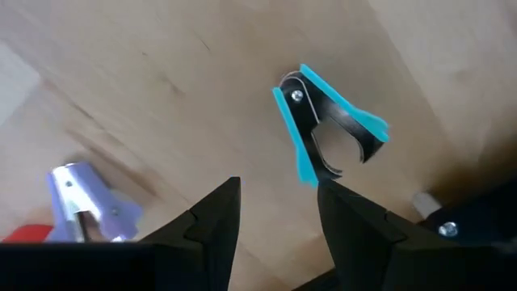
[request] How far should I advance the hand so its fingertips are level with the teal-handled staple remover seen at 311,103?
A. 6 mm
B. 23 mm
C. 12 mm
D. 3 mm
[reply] B. 23 mm
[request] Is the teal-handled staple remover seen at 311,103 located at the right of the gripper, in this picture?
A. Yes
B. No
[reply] A. Yes
